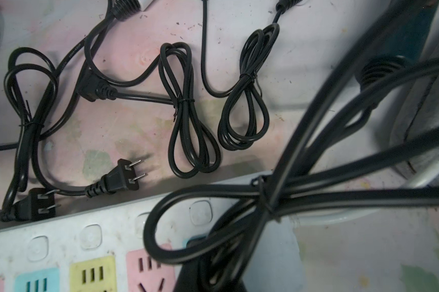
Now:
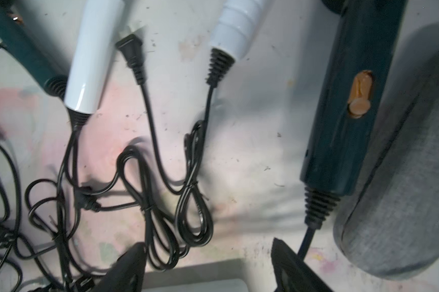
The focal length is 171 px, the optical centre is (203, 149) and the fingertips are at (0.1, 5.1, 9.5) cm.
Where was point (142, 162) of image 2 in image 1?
[189, 59]
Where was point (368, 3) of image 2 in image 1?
out of view
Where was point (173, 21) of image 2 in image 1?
out of view
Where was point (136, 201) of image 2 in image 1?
[168, 96]
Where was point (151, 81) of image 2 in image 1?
[214, 1]
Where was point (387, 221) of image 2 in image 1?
out of view
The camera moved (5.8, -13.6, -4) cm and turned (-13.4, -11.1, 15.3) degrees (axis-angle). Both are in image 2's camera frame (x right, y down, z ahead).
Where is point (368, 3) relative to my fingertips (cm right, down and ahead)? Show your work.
In image 1: out of view, so can't triangulate
Depth ≈ 10.3 cm
Right of the camera ≈ 9.9 cm
Down from the camera ≈ -8.2 cm
Offset = (right, down, depth) − fingertips = (9.9, -8.2, 10.3) − (0.1, 5.1, 9.5) = (9.8, -13.3, 0.8) cm
Would closing now pinch that exact spot? no
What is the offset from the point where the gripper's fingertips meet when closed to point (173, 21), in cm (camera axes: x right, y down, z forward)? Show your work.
In image 1: out of view, so can't triangulate
Depth ≈ 18.8 cm
Right of the camera ≈ -3.2 cm
Down from the camera ≈ -13.1 cm
Offset = (right, down, depth) − fingertips = (-3.2, -13.1, 18.8) − (0.1, 5.1, 9.5) = (-3.3, -18.2, 9.3) cm
Would closing now pinch that exact spot? no
